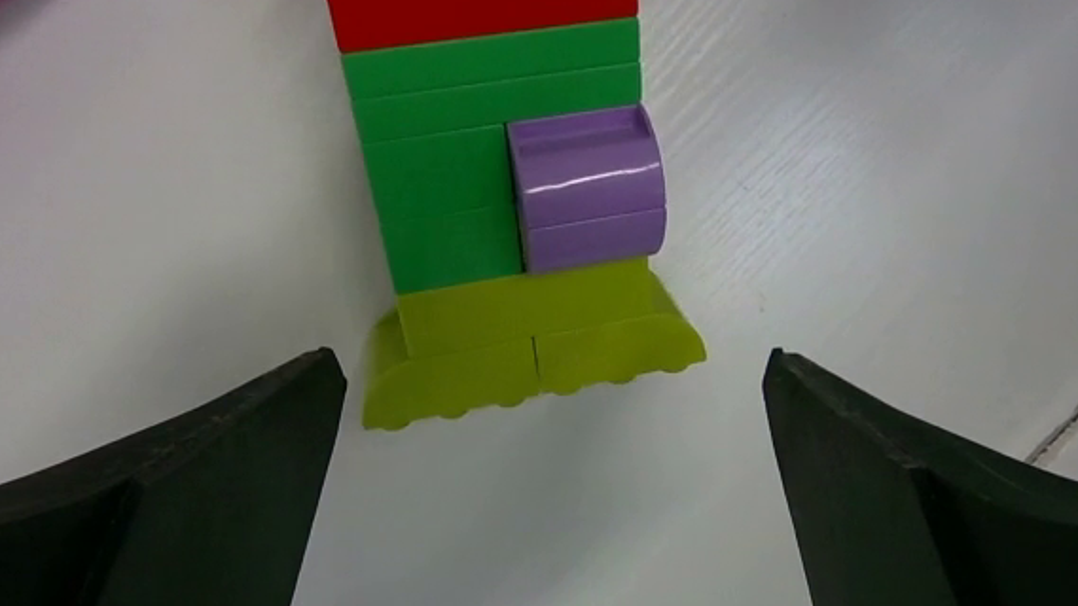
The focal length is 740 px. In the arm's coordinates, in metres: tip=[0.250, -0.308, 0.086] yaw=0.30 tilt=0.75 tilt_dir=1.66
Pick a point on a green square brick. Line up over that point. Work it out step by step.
Green square brick: at (465, 247)
Spot straight below the gripper: (525, 326)
Offset right in the picture ≈ -0.015 m
Offset up in the picture ≈ 0.022 m
Picture right, in the arm's axes = (cos(yaw), sin(yaw)) = (cos(0.30), sin(0.30)) = (0.955, 0.296)
Picture up, in the arm's axes = (-sin(yaw), cos(yaw)) = (-0.296, 0.955)
Move = offset right * picture right + offset up * picture up = -0.015 * (0.955, 0.296) + 0.022 * (-0.296, 0.955) = (-0.021, 0.017) m
Goal = tip + move = (0.250, -0.308) + (-0.021, 0.017) = (0.229, -0.291) m
Length of the move = sqrt((-0.021)^2 + 0.017^2) = 0.027 m
Lined up before moving (within 0.02 m)? 0.027 >= 0.02, so no
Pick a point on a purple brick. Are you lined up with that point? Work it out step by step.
Purple brick: at (582, 165)
Spot straight below the gripper: (525, 326)
Offset right in the picture ≈ 0.011 m
Offset up in the picture ≈ 0.041 m
Picture right, in the arm's axes = (cos(yaw), sin(yaw)) = (cos(0.30), sin(0.30)) = (0.955, 0.296)
Picture up, in the arm's axes = (-sin(yaw), cos(yaw)) = (-0.296, 0.955)
Move = offset right * picture right + offset up * picture up = 0.011 * (0.955, 0.296) + 0.041 * (-0.296, 0.955) = (-0.002, 0.042) m
Goal = tip + move = (0.250, -0.308) + (-0.002, 0.042) = (0.248, -0.266) m
Length of the move = sqrt((-0.002)^2 + 0.042^2) = 0.042 m
Lined up (within 0.02 m)? 0.042 >= 0.02, so no
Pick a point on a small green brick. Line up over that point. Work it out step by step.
Small green brick: at (444, 65)
Spot straight below the gripper: (525, 326)
Offset right in the picture ≈ -0.018 m
Offset up in the picture ≈ 0.062 m
Picture right, in the arm's axes = (cos(yaw), sin(yaw)) = (cos(0.30), sin(0.30)) = (0.955, 0.296)
Picture up, in the arm's axes = (-sin(yaw), cos(yaw)) = (-0.296, 0.955)
Move = offset right * picture right + offset up * picture up = -0.018 * (0.955, 0.296) + 0.062 * (-0.296, 0.955) = (-0.036, 0.054) m
Goal = tip + move = (0.250, -0.308) + (-0.036, 0.054) = (0.214, -0.254) m
Length of the move = sqrt((-0.036)^2 + 0.054^2) = 0.065 m
Lined up before moving (within 0.02 m)? 0.065 >= 0.02, so no
